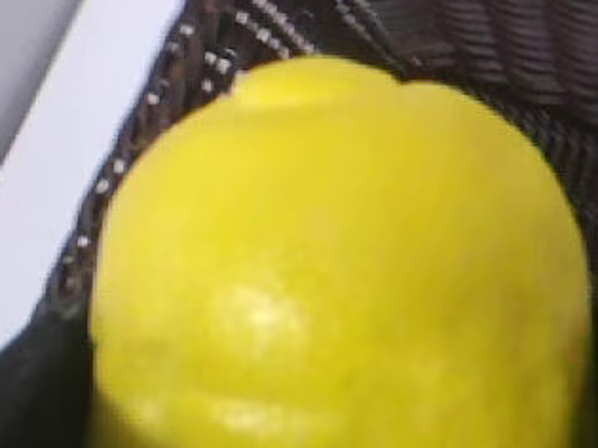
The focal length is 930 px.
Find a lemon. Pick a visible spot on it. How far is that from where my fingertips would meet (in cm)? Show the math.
Where the fingertips would meet: pixel (347, 375), depth ~ 12.0 cm
Lemon: pixel (344, 342), depth ~ 9.0 cm
Forward = object depth - fingertip depth = 9.0 - 12.0 = -3.0 cm
Right of the fingertips ~ -0.1 cm
Down from the fingertips ~ -1.1 cm
Total distance = sqrt(forward**2 + right**2 + down**2) = sqrt((-3.0)**2 + (-0.1)**2 + (-1.1)**2) = 3.2 cm
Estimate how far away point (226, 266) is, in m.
0.09
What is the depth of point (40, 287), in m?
0.42
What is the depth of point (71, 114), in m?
0.45
